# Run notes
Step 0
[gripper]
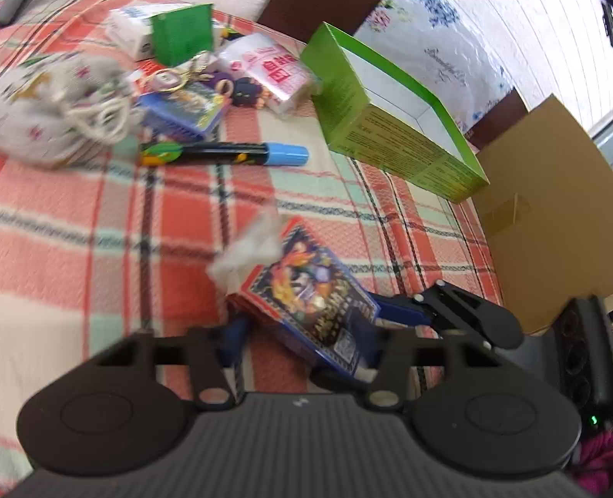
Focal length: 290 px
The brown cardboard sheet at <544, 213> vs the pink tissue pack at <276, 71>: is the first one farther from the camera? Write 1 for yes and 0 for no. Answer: 1
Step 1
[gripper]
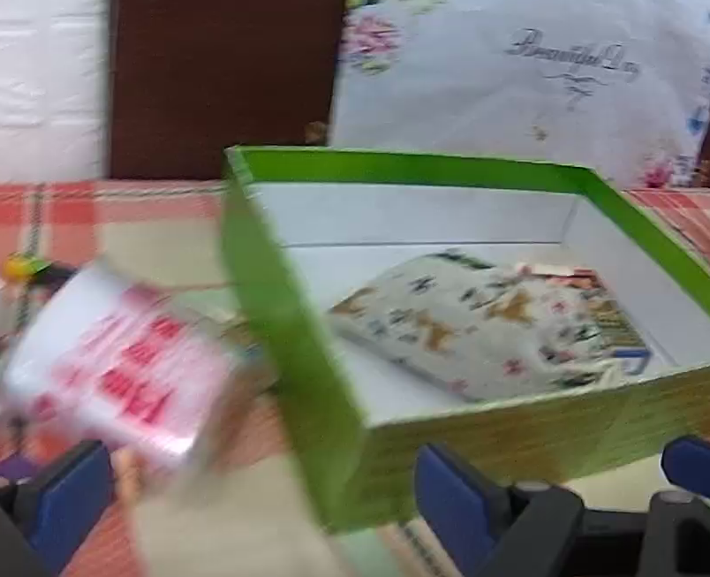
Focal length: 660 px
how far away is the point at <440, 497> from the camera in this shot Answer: 5.0 in.
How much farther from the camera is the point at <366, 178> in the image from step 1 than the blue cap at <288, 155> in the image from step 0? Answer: 7.2 in.
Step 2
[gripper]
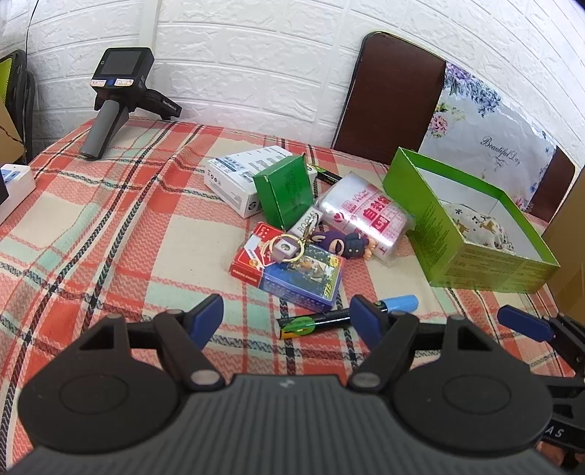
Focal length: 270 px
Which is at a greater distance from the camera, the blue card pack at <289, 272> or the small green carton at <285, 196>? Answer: The small green carton.
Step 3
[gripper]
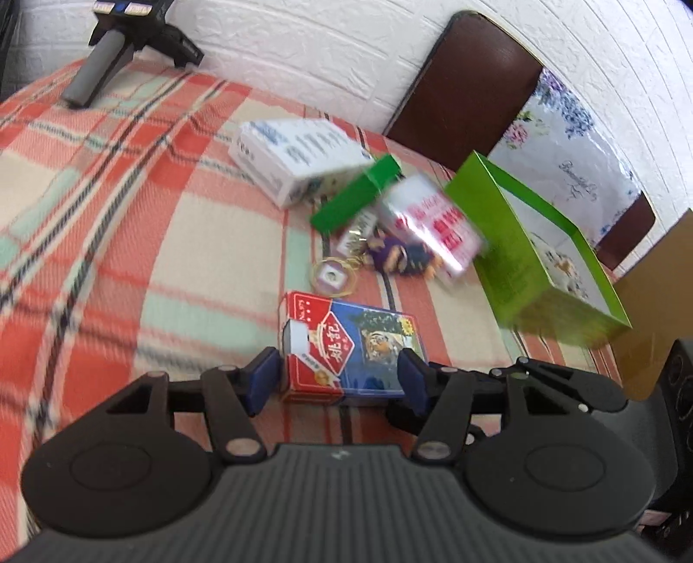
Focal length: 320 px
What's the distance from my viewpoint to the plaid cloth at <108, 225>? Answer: 6.0 in.
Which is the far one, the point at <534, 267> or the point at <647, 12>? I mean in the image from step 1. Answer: The point at <647, 12>.
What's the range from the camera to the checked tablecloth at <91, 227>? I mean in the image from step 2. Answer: 8.7 in.
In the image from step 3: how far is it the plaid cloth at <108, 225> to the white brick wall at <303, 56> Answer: 14.1 in.
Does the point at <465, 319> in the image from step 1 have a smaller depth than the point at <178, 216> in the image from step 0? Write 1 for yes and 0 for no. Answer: 0
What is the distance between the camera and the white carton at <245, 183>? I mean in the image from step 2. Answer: 10.5 in.
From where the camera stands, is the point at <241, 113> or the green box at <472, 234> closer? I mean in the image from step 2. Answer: The green box at <472, 234>.
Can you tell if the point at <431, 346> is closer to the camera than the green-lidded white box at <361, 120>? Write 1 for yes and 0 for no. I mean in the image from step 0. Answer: 1
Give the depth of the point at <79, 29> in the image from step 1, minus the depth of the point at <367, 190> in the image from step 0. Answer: 5.1 in.
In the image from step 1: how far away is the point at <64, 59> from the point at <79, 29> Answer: 1.0 in.
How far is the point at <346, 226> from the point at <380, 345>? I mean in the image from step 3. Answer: 4.0 in.
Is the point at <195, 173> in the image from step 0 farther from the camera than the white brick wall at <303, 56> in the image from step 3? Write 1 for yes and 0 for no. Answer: 0
